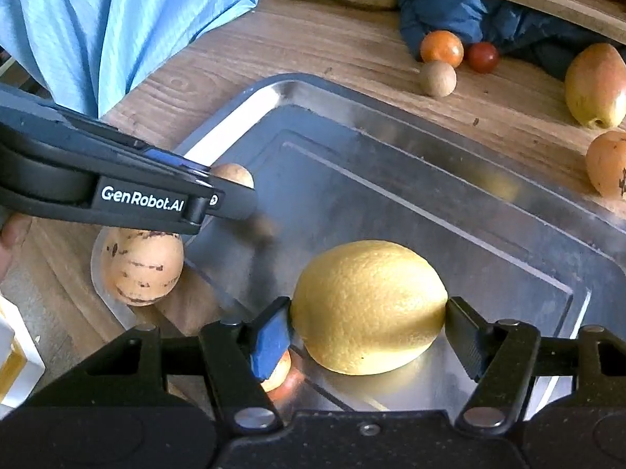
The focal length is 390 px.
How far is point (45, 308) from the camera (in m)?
0.193
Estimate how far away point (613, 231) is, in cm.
19.3
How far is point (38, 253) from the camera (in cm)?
21.7
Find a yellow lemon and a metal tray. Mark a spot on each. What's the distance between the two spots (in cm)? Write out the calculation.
Yellow lemon: pixel (370, 302), depth: about 12.3 cm
Metal tray: pixel (340, 165), depth: about 24.5 cm
Offset across the image: about 6.1 cm
Depth offset = 24.5 - 12.3 = 12.2 cm
Total distance = sqrt(offset across the image^2 + depth offset^2) = sqrt(6.1^2 + 12.2^2) = 13.6 cm
